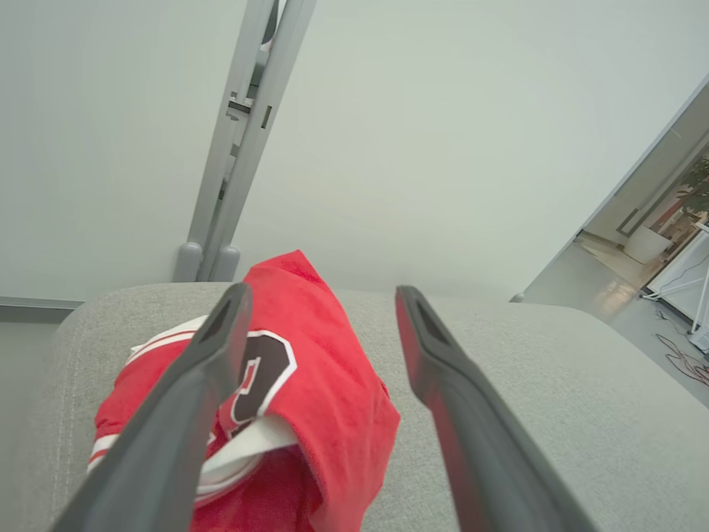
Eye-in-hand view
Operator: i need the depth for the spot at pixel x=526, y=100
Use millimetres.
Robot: 720 mm
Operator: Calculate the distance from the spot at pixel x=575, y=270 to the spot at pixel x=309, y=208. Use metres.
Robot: 2.970 m
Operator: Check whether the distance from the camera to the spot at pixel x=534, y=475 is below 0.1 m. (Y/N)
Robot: Y
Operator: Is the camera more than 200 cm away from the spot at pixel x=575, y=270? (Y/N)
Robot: Y
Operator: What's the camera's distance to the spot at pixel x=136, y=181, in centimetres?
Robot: 51.4 cm
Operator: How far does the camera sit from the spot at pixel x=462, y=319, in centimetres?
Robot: 57.4 cm
